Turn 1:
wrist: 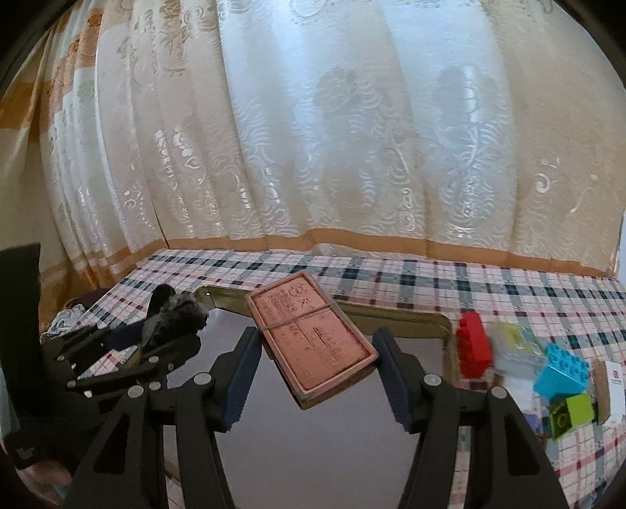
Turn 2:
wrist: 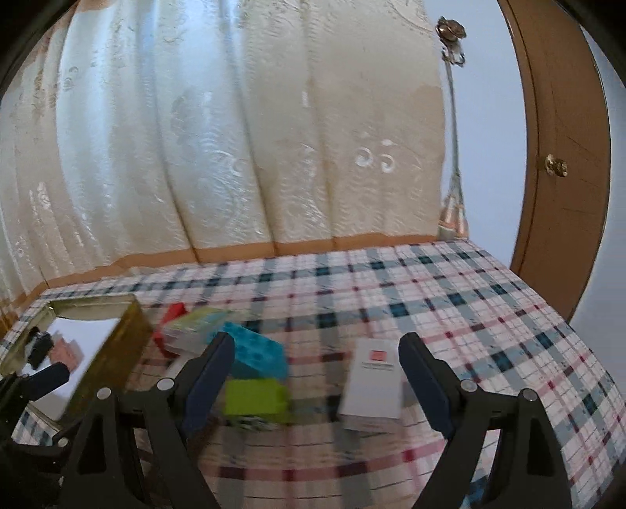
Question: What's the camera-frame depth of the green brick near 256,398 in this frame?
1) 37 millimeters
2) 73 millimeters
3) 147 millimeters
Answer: 3

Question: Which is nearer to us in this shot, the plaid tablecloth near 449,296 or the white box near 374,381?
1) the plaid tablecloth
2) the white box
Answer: 2

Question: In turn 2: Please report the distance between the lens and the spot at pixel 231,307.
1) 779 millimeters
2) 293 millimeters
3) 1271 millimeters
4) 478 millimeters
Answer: 2

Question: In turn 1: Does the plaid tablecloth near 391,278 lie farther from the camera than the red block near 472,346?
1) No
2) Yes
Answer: 2

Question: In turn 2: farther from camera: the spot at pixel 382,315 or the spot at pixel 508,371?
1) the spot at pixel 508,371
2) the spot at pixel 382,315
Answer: 2

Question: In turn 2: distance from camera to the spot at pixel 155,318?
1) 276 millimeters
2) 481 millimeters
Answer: 1

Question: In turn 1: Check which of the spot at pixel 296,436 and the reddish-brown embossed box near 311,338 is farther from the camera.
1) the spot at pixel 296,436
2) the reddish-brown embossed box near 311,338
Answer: 1

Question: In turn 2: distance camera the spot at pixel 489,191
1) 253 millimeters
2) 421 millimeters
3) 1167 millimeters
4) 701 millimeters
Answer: 2

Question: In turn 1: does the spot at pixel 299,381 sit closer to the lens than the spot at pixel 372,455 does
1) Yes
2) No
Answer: 1

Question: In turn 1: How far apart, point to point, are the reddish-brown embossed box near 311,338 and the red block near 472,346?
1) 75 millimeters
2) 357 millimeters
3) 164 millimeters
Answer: 3

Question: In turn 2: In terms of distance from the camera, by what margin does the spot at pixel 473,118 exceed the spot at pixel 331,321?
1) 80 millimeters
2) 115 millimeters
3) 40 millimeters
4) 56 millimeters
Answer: 1

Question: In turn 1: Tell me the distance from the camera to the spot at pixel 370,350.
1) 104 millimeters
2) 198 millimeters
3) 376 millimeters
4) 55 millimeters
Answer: 1

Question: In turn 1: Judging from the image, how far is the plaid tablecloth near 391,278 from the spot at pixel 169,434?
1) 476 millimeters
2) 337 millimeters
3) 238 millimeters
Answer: 2

